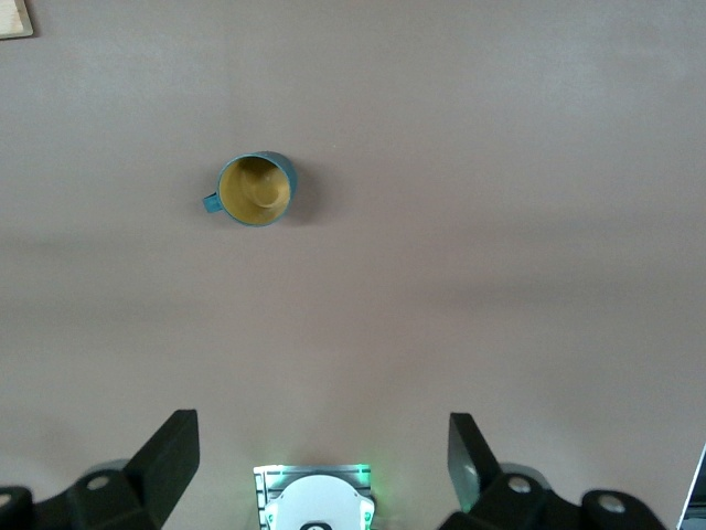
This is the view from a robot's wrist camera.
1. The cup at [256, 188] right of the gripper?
No
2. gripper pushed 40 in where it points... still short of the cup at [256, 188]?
No
